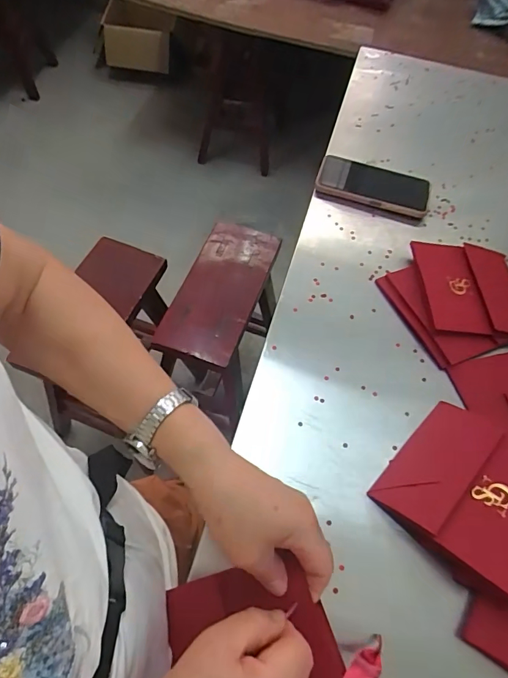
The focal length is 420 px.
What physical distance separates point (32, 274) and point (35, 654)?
0.214 m

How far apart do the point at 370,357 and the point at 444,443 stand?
4.82 inches

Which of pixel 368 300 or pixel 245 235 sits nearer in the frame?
pixel 368 300

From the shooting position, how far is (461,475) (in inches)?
16.01

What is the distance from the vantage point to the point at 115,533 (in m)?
0.303

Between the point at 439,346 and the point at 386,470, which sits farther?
the point at 439,346

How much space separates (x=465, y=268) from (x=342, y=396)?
265mm

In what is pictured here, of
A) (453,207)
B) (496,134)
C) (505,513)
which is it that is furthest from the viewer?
(496,134)

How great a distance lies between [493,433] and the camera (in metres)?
0.432

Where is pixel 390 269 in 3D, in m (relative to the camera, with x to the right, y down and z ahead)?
(0.184, -0.093, 0.578)

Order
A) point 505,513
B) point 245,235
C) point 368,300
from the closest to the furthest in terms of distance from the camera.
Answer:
1. point 505,513
2. point 368,300
3. point 245,235

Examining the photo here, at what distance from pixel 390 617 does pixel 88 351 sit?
0.355 meters

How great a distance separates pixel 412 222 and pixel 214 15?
1.203 meters

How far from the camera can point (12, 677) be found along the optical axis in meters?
0.185

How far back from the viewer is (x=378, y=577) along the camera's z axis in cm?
38.5

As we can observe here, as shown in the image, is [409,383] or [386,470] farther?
[409,383]

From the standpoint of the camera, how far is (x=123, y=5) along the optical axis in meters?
1.858

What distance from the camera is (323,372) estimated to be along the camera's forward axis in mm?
485

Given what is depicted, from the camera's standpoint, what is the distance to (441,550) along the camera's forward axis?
37.3cm

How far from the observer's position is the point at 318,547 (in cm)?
28.0

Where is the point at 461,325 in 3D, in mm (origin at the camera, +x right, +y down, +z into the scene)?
(251, -16, 517)

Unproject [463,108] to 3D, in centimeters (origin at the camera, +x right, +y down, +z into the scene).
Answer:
(38.7, -42.6, 80.7)

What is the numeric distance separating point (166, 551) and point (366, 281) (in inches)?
15.57
